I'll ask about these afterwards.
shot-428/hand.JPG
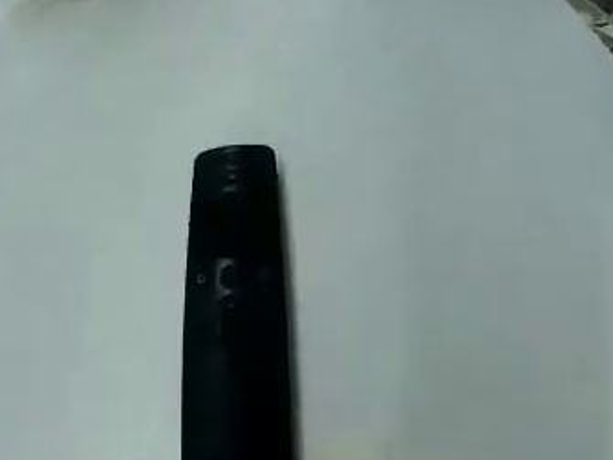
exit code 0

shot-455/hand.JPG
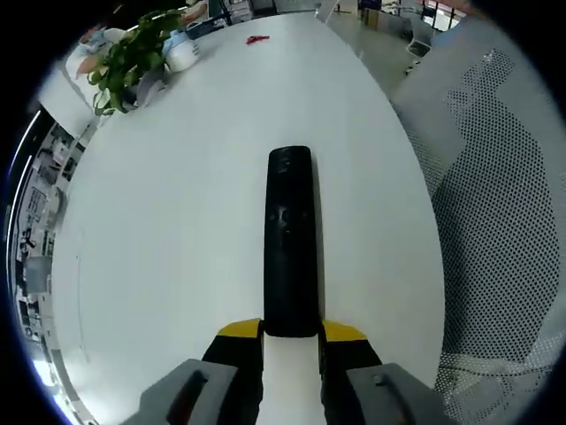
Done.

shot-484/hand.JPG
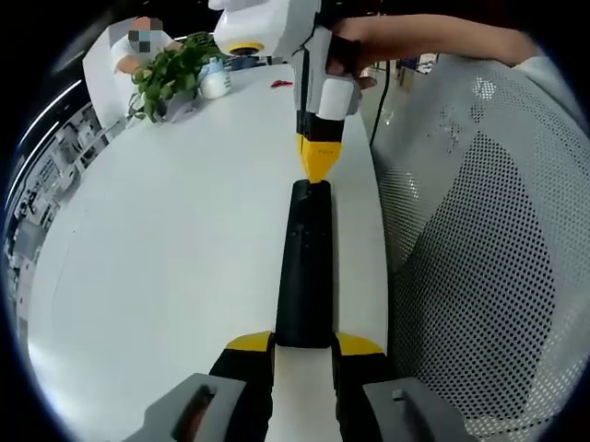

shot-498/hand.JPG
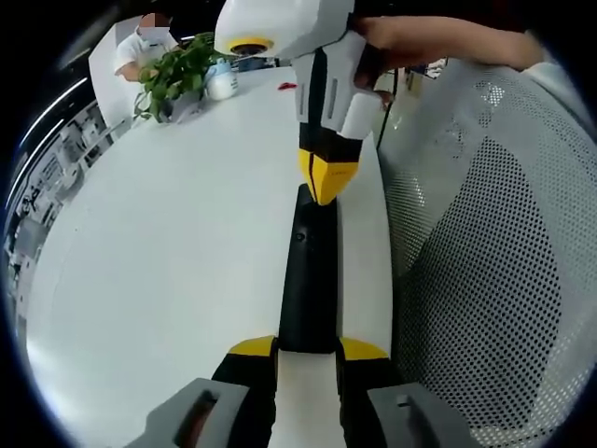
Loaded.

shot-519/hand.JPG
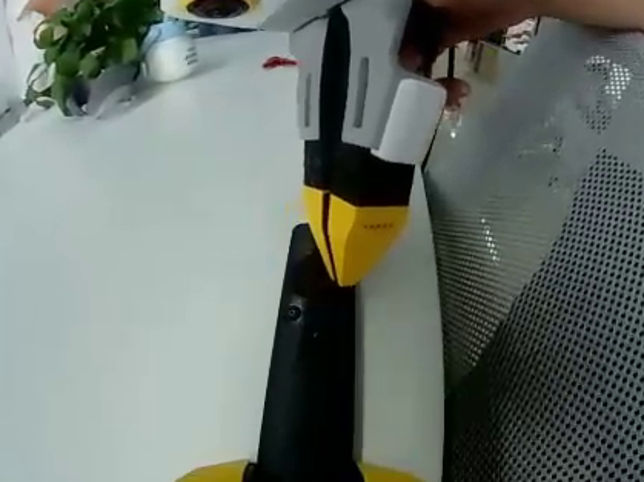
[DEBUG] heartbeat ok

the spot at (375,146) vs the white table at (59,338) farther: white table at (59,338)
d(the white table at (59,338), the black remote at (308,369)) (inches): 6.3
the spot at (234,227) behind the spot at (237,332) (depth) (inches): 2.3
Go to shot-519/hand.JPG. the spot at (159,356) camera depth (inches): 5.7
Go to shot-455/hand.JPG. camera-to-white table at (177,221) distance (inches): 6.5
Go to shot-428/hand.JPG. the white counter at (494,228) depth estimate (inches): 6.6
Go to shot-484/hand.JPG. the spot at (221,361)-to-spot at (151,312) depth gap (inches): 2.5
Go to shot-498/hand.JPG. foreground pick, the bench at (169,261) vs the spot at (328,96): spot at (328,96)
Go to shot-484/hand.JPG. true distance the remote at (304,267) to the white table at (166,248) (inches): 6.0
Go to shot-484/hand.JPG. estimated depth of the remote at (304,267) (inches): 5.0
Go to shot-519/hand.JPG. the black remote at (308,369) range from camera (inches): 5.3
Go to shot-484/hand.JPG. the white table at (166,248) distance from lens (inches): 6.6
